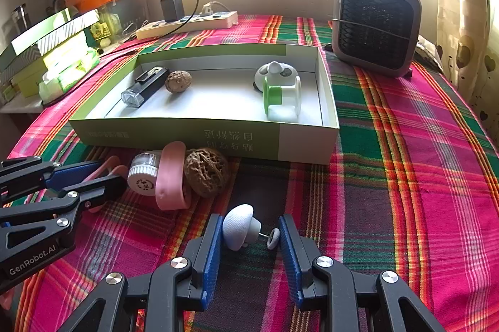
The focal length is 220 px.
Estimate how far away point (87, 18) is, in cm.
34.9
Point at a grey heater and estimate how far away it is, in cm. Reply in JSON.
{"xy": [376, 13], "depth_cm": 18.5}
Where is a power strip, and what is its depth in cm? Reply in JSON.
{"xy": [217, 19], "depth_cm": 38.5}
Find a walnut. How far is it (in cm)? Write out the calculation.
Pixel: (207, 172)
Edge pixels: (202, 148), (211, 196)
Apparent span = sqrt((211 - 202)**2 + (196 - 148)**2) = 49 px
True span ~ 3.0 cm
Distance = focal length * true span / apparent span = 220 * 3.0 / 49 = 13.5 cm
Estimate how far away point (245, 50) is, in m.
0.232
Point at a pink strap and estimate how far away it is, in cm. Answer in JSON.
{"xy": [173, 195], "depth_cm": 12.4}
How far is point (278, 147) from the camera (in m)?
0.146
